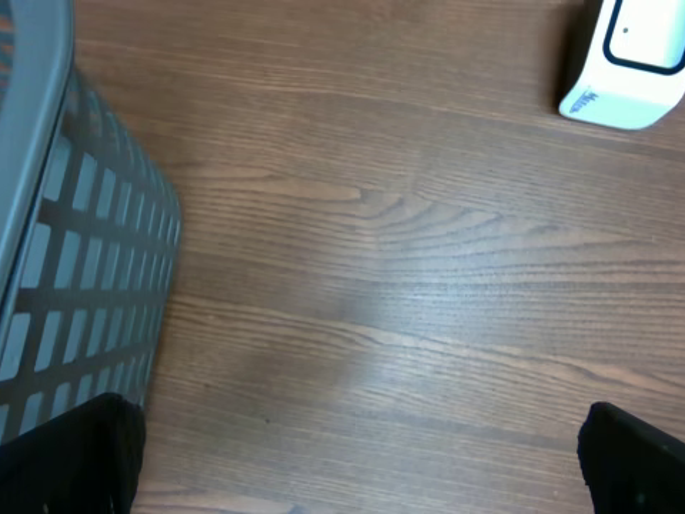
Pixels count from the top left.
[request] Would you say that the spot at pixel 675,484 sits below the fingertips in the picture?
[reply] yes
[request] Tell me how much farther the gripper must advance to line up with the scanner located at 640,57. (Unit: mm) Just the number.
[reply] 343
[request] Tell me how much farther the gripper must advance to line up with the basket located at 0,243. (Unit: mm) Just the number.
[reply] 51
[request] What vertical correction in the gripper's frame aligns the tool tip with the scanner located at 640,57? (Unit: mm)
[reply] up: 54
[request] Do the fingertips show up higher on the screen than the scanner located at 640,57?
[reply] no
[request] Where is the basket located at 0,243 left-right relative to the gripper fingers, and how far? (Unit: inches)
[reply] left: 4.1
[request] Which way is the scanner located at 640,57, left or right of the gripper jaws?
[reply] right
